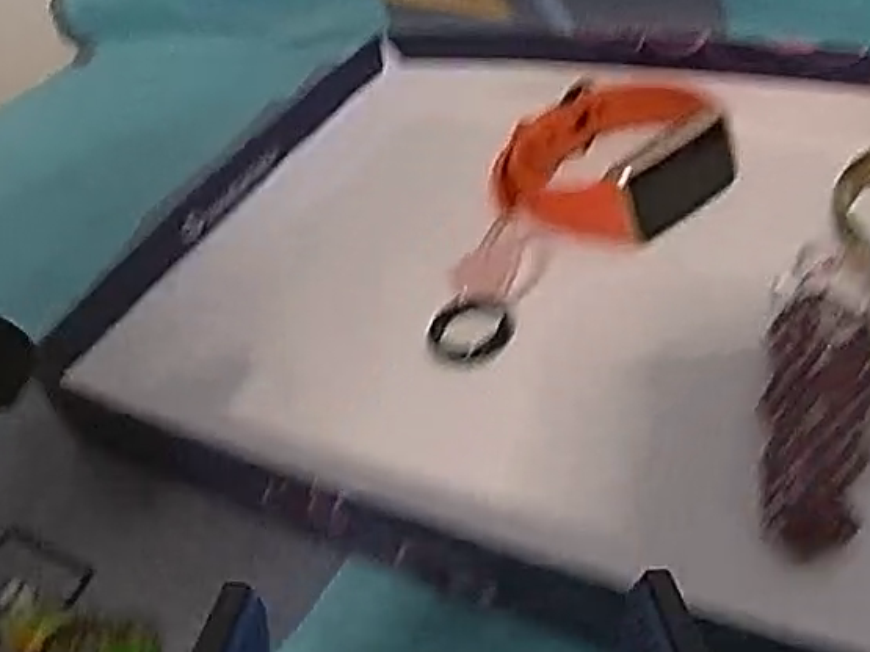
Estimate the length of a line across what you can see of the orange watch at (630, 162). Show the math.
Real size ≈ 6.9 cm
Edges: (496, 160), (734, 164)
Size in the image = √((734 - 496)² + (164 - 160)²) = 238 px
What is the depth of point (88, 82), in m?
0.514
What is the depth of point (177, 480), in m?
0.241
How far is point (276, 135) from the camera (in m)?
0.315
